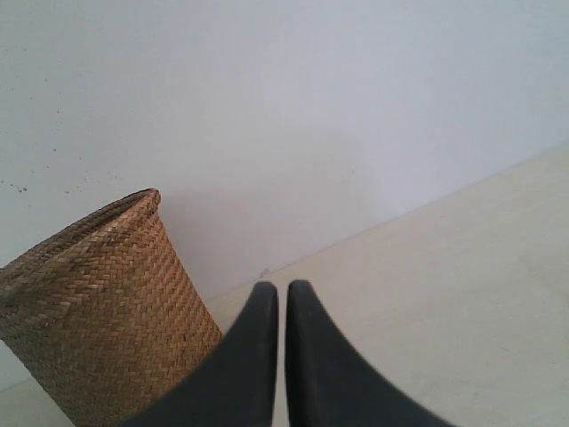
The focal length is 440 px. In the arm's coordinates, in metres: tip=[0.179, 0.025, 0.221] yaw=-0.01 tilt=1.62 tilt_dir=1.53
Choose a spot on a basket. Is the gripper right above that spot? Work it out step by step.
Basket: pixel (105, 318)
Where the gripper would land: below the image
Error right in the image ≈ -0.263 m
Error up in the image ≈ 0.314 m
Image right, in the arm's axes = (cos(yaw), sin(yaw)) = (cos(-0.01), sin(-0.01)) = (1.000, -0.010)
Image up, in the arm's axes = (-sin(yaw), cos(yaw)) = (0.010, 1.000)
Move = error right × image right + error up × image up = -0.263 × (1.000, -0.010) + 0.314 × (0.010, 1.000) = (-0.260, 0.317) m
Target = tip + move = (0.179, 0.025) + (-0.260, 0.317) = (-0.081, 0.342) m
Distance to move = √((-0.260)² + 0.317²) = 0.410 m
Lined up (within 0.02 m)? 0.410 ≥ 0.02, so no
